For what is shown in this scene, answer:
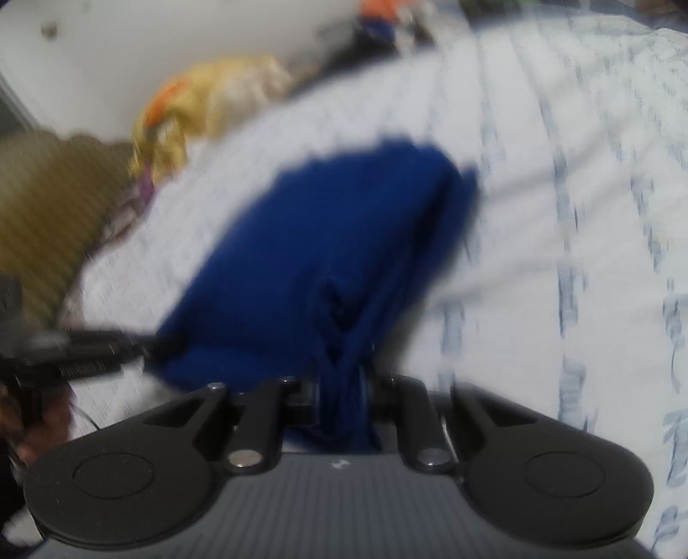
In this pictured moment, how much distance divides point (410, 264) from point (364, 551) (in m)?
0.151

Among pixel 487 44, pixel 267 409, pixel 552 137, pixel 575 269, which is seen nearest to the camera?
pixel 267 409

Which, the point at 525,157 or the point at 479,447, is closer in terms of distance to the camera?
the point at 479,447

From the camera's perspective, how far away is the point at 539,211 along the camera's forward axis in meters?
0.175

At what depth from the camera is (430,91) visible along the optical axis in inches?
14.85

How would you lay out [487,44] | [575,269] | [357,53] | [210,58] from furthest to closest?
[210,58]
[357,53]
[487,44]
[575,269]

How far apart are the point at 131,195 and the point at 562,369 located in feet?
4.401

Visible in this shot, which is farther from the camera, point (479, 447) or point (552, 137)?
point (552, 137)

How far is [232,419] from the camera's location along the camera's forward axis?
0.081 meters

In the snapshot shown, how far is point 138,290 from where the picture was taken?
455mm

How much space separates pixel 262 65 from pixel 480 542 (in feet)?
3.696

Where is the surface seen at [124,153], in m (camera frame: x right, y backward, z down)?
(-1.419, -1.599, -0.900)

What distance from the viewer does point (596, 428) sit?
9.6cm

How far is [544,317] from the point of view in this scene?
137 mm

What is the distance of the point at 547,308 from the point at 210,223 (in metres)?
0.448

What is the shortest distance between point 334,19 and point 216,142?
5.712 ft

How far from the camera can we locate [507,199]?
0.195 meters

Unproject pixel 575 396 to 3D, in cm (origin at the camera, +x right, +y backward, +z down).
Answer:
(10.1, -10.8, 4.5)

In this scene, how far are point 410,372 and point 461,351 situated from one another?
2.8 cm

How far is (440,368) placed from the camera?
0.152m

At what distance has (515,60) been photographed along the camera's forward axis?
0.327m

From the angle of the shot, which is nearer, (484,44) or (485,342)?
(485,342)

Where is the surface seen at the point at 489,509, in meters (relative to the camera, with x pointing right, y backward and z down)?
(0.024, -0.041, 0.036)
